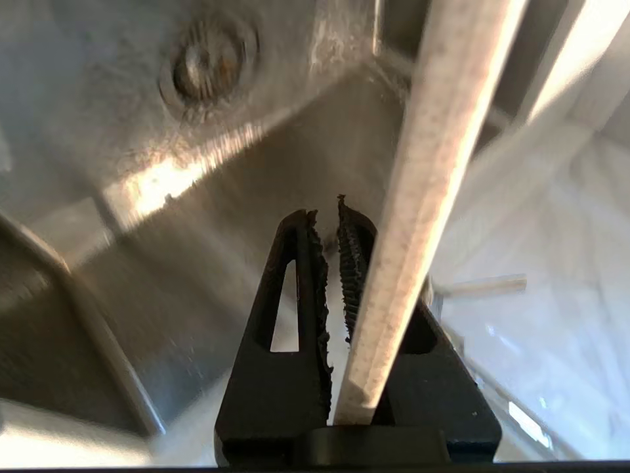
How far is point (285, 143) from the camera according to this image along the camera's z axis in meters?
0.496

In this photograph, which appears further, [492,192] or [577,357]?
[492,192]

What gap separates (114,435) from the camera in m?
0.284

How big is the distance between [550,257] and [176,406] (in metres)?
0.455

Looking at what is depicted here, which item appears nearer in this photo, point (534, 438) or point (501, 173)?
point (534, 438)

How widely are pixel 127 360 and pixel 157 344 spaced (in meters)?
0.029

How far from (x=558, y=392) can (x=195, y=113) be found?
470 millimetres

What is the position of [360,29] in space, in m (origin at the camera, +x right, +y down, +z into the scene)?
(0.054, -0.253, 0.521)

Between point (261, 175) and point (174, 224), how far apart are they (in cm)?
11.1

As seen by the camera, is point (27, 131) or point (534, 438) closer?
point (27, 131)

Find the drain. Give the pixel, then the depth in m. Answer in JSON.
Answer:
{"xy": [207, 60], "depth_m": 0.397}

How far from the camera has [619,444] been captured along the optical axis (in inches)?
16.64

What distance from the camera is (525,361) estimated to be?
1.518ft

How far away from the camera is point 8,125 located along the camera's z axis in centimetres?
29.8

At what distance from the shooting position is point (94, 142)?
0.361m

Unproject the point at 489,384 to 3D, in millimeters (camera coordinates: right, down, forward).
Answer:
(173, 147, 429)

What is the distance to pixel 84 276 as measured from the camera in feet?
1.347

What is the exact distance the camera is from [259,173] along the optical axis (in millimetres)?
477
